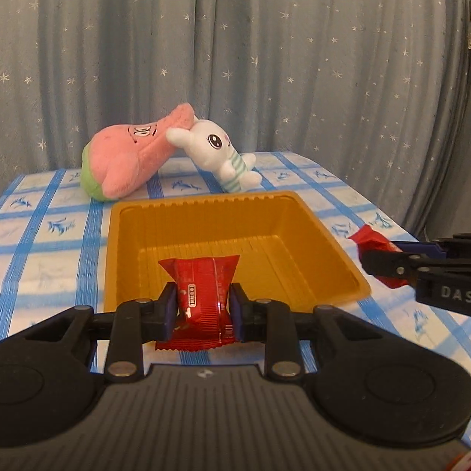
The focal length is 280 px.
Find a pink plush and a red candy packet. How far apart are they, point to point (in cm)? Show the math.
Pink plush: at (133, 160), depth ≈ 45.6 cm
Red candy packet: at (203, 283), depth ≈ 14.0 cm
Difference in the image plane ≈ 18.0 cm
Depth difference = 45.6 − 14.0 = 31.6 cm
Straight-line distance = √(difference in the image plane² + depth difference²) = √(18.0² + 31.6²) = 36.4 cm
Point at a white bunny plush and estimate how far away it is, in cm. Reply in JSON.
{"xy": [216, 152], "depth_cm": 47.4}
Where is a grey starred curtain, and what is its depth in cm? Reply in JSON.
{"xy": [212, 58], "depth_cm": 63.3}
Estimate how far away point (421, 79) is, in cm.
77.0
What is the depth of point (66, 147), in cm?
65.6
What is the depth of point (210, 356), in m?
0.258
